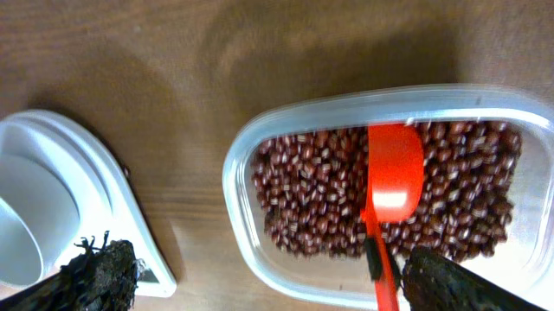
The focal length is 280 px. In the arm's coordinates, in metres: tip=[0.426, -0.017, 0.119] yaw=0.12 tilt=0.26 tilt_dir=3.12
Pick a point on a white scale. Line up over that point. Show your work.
White scale: pixel (43, 137)
Spot straight below the gripper: (308, 167)
Gap right in the picture ≈ -0.221 m
Gap up in the picture ≈ -0.008 m, after correcting for the viewing angle (in raw pixels, the point is above the landing spot)
Picture right, in the arm's axes = (cos(yaw), sin(yaw)) = (cos(0.12), sin(0.12)) = (0.993, 0.120)
Picture up, in the arm's axes = (-sin(yaw), cos(yaw)) = (-0.120, 0.993)
Move = gap right × picture right + gap up × picture up = -0.221 × (0.993, 0.120) + (-0.008) × (-0.120, 0.993) = (-0.218, -0.034) m
Target = tip + move = (0.426, -0.017) + (-0.218, -0.034) = (0.208, -0.051) m
Distance to move = √((-0.218)² + (-0.034)²) = 0.221 m
Lined up already (within 0.02 m)? 0.221 ≥ 0.02, so no
